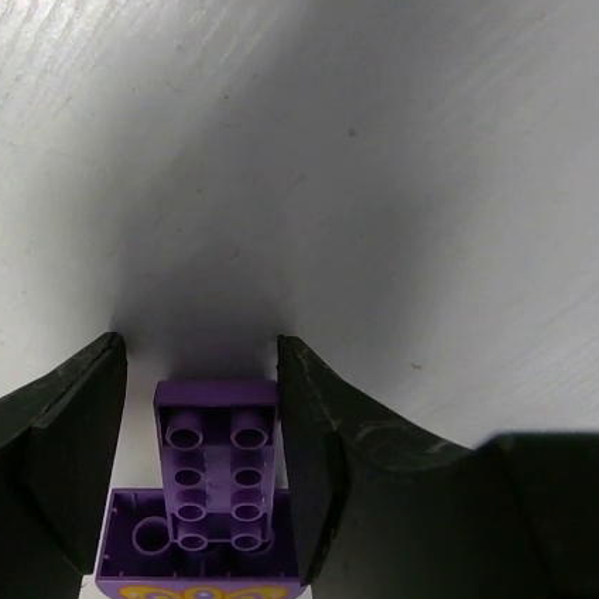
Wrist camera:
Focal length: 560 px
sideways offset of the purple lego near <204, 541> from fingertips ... 0.1 cm right.
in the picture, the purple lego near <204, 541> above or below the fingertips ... Below.
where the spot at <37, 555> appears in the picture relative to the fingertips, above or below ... Below.
